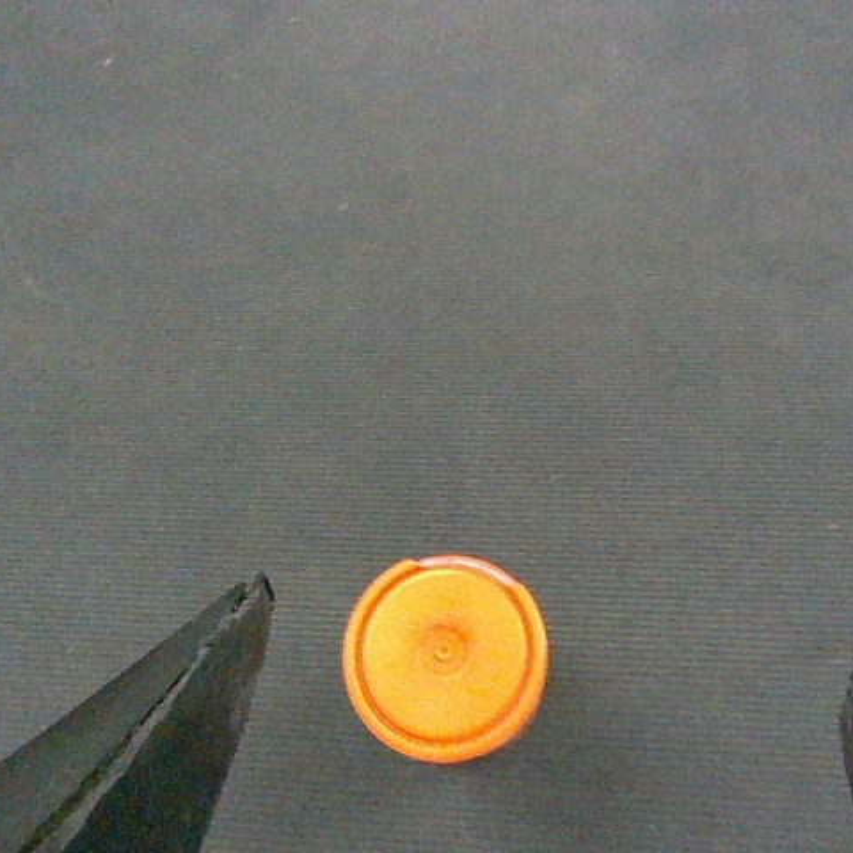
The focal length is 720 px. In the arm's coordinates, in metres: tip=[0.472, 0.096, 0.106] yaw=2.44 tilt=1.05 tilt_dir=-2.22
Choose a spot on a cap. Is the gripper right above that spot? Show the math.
Cap: at (446, 660)
Going straight down, the gripper lands at: (541, 699)
Gap right in the image ≈ -0.022 m
Gap up in the image ≈ 0.009 m
Image right, in the arm's axes = (cos(yaw), sin(yaw)) = (cos(2.44), sin(2.44)) = (-0.764, 0.645)
Image up, in the arm's axes = (-sin(yaw), cos(yaw)) = (-0.645, -0.764)
Move = gap right · image right + gap up · image up = -0.022 · (-0.764, 0.645) + 0.009 · (-0.645, -0.764) = (0.011, -0.021) m
New position = tip + move = (0.472, 0.096) + (0.011, -0.021) = (0.483, 0.075) m
Distance to move = √(0.011² + (-0.021)²) = 0.024 m
Lined up (within 0.02 m)? 0.024 ≥ 0.02, so no
